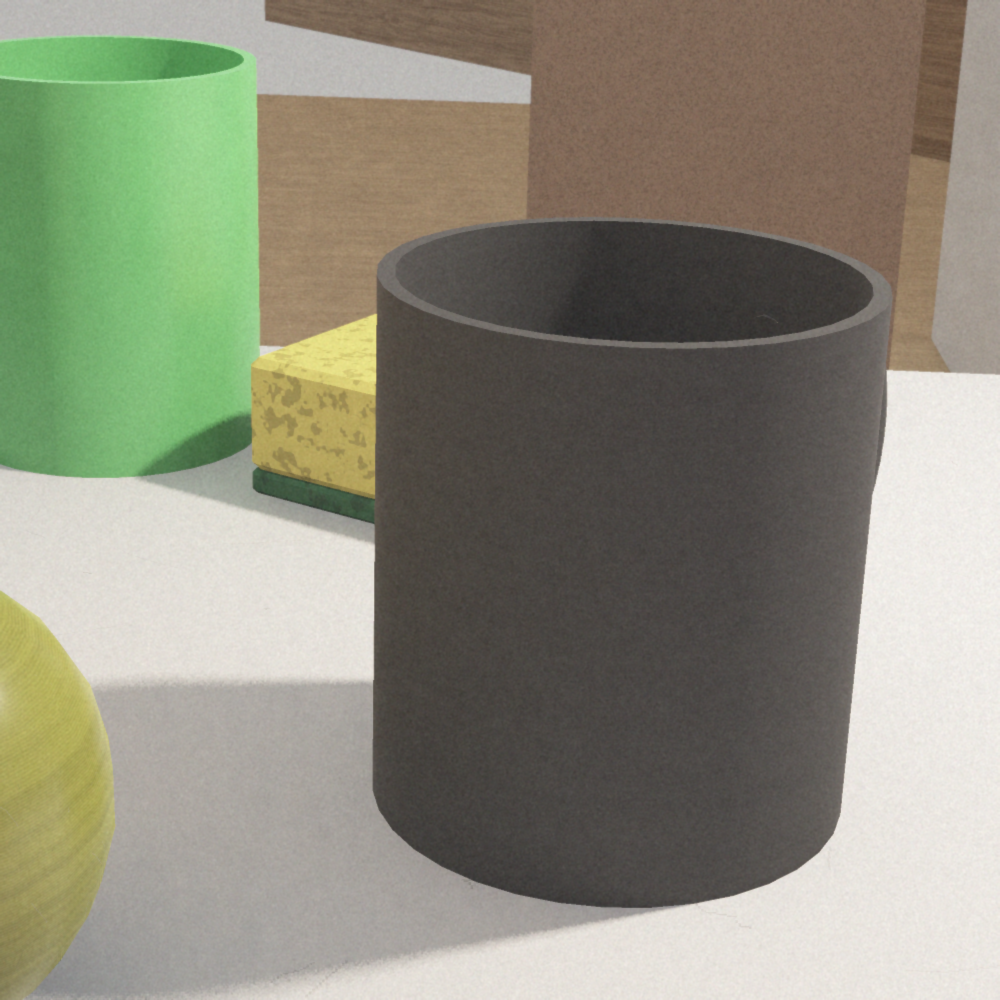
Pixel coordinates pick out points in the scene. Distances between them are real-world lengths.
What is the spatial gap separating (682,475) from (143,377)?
232 mm

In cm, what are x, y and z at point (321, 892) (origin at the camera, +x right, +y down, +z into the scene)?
(-2.9, 6.4, 33.5)

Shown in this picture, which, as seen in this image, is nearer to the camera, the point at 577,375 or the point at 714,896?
the point at 577,375

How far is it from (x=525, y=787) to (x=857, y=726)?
94 mm

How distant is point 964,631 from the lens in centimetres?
44.0

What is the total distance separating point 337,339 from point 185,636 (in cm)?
11.2

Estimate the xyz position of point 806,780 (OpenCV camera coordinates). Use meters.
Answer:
(0.051, 0.047, 0.340)

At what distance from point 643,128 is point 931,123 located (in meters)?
2.818

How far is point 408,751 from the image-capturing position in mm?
344

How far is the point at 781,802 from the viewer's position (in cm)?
33.7

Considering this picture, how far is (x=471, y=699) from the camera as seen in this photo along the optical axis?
329mm

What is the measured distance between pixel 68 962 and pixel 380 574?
81mm

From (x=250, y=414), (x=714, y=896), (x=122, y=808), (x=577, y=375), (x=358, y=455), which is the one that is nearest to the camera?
(x=577, y=375)

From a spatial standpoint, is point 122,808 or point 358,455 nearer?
point 122,808

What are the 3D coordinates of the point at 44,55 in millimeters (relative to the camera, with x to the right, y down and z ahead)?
(-121, -118, 543)

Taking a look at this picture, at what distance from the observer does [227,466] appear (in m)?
0.524

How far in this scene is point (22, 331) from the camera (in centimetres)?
50.2

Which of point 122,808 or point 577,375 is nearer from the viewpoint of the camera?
point 577,375

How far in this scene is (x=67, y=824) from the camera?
0.273m

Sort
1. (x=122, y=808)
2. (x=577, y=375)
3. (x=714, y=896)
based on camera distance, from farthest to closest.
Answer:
(x=122, y=808) → (x=714, y=896) → (x=577, y=375)

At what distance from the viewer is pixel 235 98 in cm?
50.3

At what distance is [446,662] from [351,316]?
105.75 inches

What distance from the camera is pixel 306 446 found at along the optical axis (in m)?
0.492
